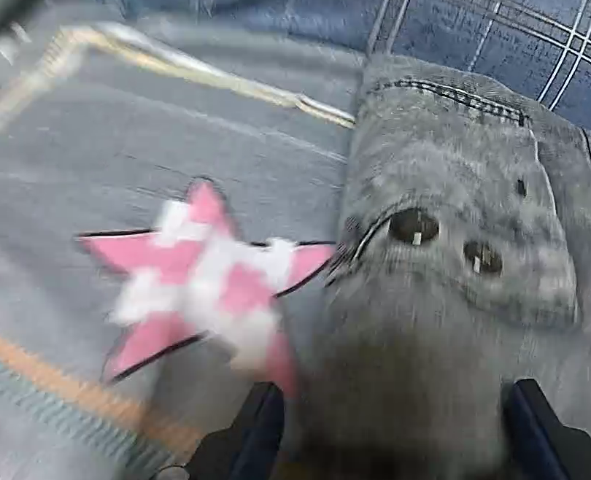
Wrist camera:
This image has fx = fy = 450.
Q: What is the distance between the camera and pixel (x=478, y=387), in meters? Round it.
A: ~0.11 meters
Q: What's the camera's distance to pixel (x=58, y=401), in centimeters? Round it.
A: ~12 centimeters
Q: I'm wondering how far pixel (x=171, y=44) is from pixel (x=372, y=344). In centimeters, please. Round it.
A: ~24 centimeters
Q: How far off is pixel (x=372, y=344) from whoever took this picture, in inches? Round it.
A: ~5 inches
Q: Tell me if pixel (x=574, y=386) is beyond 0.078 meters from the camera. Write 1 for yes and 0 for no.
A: 1
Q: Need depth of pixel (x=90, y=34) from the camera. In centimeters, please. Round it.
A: ~25 centimeters
